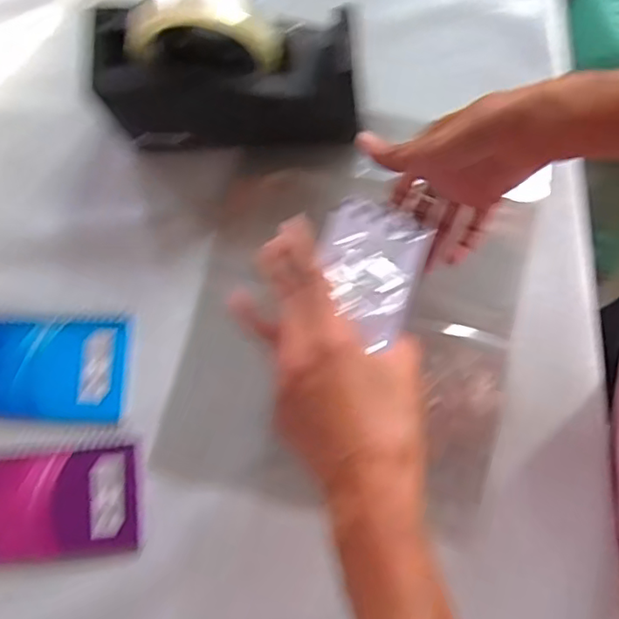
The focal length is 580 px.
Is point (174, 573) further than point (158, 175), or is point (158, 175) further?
point (158, 175)

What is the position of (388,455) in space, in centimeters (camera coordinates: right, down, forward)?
(3.8, 6.8, 27.3)

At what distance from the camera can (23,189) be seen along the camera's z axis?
1.683 ft

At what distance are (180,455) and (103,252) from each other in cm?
17.7

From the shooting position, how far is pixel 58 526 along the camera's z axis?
45.8cm

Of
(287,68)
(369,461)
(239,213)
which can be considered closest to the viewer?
(369,461)

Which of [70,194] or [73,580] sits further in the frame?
[70,194]

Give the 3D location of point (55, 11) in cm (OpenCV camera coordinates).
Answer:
(-23.5, -27.8, 55.8)

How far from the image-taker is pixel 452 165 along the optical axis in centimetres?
37.9

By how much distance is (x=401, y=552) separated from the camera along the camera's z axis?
0.842 feet

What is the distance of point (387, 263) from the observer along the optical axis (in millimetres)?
339

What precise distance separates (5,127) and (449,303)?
40.9 cm

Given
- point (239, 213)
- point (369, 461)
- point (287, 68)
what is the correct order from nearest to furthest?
point (369, 461) → point (287, 68) → point (239, 213)

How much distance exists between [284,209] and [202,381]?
15.3 cm

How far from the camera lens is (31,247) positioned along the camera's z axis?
503 millimetres

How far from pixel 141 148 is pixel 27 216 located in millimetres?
112

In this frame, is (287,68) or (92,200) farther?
(92,200)

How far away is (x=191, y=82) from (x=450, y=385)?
0.304 metres

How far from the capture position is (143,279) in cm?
48.6

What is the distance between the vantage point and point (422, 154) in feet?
1.236

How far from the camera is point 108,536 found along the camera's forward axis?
45.0cm

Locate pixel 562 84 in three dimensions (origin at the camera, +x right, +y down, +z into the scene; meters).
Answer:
(0.149, -0.133, 0.327)

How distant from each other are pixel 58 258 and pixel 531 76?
434 millimetres
